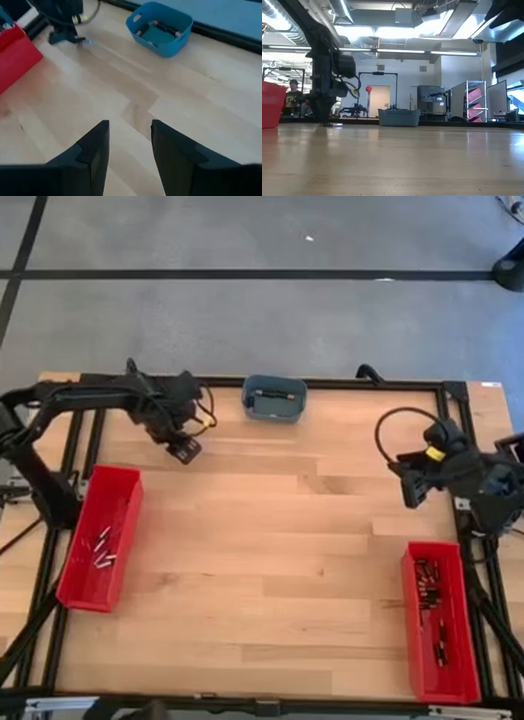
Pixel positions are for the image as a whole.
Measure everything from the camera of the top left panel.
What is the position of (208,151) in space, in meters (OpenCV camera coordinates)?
(0.029, 0.020, 0.069)

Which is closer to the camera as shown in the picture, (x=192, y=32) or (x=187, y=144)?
(x=187, y=144)

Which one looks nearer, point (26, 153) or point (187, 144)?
point (187, 144)

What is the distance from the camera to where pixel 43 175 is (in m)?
0.033

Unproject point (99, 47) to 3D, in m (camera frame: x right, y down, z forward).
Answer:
(-0.096, -0.153, 0.528)

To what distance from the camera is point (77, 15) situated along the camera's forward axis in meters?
0.474

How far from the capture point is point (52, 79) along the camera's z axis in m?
0.514

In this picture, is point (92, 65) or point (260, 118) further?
point (92, 65)

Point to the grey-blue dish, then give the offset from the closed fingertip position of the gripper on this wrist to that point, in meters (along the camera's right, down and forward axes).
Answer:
(160,22), offset (0.077, -0.225, 0.383)

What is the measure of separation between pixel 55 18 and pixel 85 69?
0.156 meters

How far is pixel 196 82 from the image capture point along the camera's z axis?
1.309 feet

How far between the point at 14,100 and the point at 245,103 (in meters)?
0.597

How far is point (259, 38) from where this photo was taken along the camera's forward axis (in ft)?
1.325

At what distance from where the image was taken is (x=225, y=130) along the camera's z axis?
1.120 ft

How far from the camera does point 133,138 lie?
374 mm

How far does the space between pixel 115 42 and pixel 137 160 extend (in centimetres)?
33.7

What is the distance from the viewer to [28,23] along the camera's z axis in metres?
0.658

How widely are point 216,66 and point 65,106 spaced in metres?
0.375
